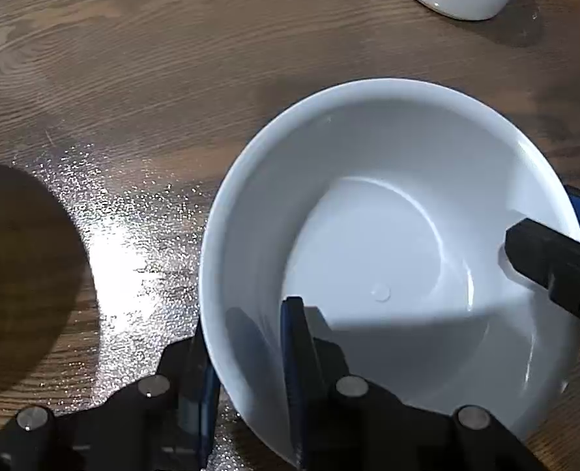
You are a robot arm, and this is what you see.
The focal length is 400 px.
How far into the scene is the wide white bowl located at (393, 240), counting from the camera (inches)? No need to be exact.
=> Roughly 6 inches.
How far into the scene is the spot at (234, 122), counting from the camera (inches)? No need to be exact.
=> 6 inches.
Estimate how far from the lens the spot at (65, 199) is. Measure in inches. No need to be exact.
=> 6 inches from the camera.
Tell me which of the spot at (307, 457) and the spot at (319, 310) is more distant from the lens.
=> The spot at (319, 310), it's more distant.
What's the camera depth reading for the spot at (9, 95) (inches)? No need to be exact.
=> Around 6 inches.
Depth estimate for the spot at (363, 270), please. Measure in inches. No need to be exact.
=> Looks like 5 inches.
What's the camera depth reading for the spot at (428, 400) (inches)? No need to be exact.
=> Depth: 5 inches.
